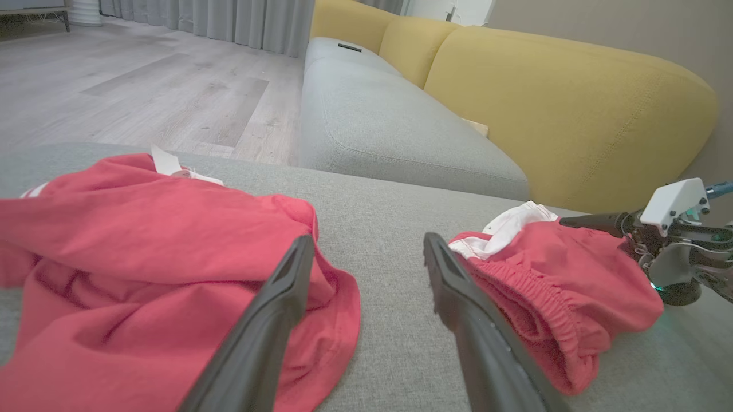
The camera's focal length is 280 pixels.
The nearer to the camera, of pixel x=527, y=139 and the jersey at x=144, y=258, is the jersey at x=144, y=258.
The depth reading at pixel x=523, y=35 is 954 mm.
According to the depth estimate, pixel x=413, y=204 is 346 mm from the camera.
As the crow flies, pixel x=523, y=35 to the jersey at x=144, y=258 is 1246 mm.
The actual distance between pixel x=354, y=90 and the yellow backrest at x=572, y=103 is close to 584 mm.
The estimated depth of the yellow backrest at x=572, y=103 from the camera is 681 mm.
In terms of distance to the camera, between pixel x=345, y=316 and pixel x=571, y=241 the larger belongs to pixel x=571, y=241.
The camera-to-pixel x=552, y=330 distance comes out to 163 mm.
